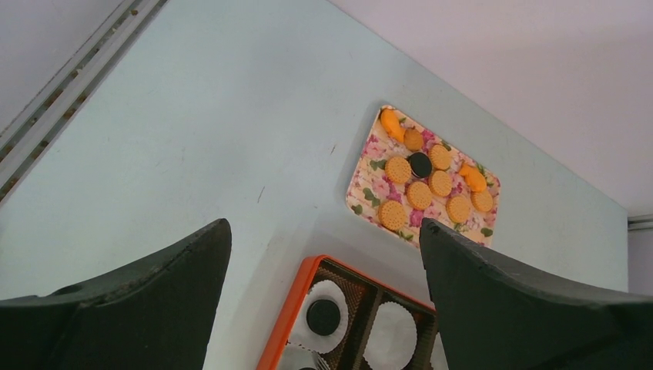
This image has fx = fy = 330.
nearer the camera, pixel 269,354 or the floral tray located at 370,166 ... Pixel 269,354.
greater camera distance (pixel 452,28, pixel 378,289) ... Pixel 452,28.
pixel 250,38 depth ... 0.52 meters.
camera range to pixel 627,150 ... 0.67 meters.
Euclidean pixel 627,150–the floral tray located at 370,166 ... 0.55 meters.
